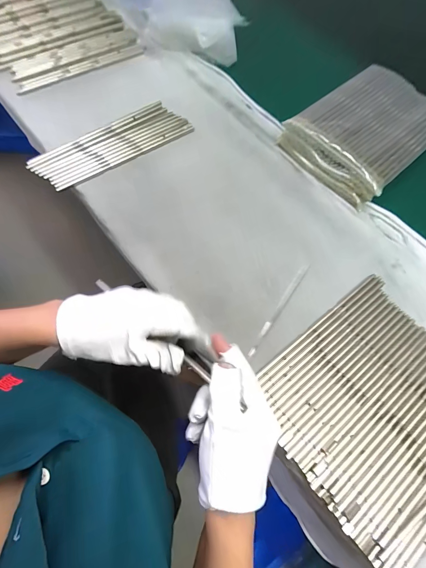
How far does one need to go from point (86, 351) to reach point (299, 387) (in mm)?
258

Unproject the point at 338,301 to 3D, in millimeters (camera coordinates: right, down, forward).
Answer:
(176, 27, 394)

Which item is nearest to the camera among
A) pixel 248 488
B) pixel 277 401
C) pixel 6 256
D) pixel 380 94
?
pixel 248 488

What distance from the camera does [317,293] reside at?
39.5 cm

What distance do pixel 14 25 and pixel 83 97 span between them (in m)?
0.160

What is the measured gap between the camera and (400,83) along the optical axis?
0.519 meters

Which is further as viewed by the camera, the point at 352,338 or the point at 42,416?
the point at 352,338

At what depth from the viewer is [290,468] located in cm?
31.5

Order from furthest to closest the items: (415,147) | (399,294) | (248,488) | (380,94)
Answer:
(380,94)
(415,147)
(399,294)
(248,488)

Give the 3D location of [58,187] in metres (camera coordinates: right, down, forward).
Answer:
(-0.244, -0.149, 0.415)

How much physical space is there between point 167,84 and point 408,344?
24.16 inches

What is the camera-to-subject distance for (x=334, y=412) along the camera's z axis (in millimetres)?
334

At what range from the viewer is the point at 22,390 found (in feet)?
0.713

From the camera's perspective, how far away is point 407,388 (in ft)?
1.140

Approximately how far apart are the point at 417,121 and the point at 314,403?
1.601 ft

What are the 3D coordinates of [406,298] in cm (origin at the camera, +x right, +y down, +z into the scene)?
(28.1, 2.4, 41.0)

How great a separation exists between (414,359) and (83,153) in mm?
574

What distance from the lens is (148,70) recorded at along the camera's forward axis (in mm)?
530

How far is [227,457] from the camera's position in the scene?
0.193 meters

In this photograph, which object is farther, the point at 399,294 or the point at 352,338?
the point at 399,294

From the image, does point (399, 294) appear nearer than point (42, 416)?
No

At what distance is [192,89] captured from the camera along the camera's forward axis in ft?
1.761

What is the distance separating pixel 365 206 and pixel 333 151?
0.102m
